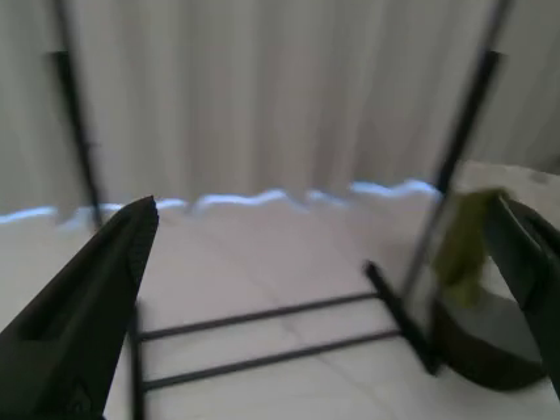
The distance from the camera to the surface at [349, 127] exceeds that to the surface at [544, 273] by 1320 millimetres.
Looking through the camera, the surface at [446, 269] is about 874 millimetres away.
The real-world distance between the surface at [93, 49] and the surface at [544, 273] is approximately 1299 millimetres.
